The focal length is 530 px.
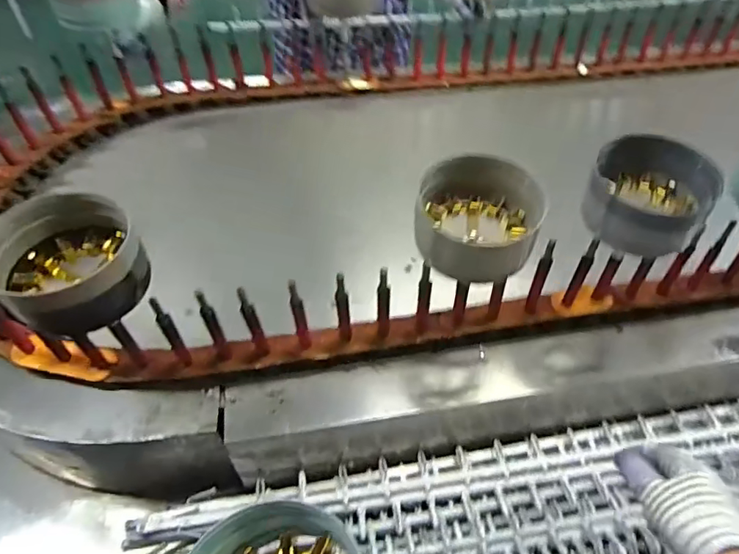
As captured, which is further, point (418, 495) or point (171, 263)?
point (171, 263)

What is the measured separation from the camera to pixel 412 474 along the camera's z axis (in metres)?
0.72

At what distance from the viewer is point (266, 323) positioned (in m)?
1.34

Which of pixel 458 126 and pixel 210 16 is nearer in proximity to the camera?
pixel 458 126

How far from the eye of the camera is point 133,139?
111.3 centimetres

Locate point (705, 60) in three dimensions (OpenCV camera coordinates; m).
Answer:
(0.783, -0.498, 1.232)

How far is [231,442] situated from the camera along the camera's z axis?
67.2 centimetres

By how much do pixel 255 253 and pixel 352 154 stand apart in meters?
0.32

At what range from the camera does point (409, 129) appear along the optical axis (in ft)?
4.13

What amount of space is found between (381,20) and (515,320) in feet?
2.27

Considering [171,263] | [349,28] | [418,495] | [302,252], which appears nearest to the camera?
[418,495]

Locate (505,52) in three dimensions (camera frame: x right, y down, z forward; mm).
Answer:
(292, -471, 1161)

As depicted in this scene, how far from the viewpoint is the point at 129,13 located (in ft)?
3.44

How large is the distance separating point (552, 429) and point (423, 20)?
0.82 metres

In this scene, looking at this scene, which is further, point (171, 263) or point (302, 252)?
point (302, 252)

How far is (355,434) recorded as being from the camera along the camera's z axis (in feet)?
2.50

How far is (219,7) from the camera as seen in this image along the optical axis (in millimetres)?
1415

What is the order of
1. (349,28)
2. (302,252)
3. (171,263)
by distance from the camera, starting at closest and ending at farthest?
(349,28), (171,263), (302,252)

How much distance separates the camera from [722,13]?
117.0 centimetres

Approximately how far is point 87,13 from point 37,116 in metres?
0.21

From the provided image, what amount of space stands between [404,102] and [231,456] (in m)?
0.86

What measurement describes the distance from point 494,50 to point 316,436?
884mm

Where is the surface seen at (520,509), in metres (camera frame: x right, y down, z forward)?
(0.207, 0.319, 0.691)
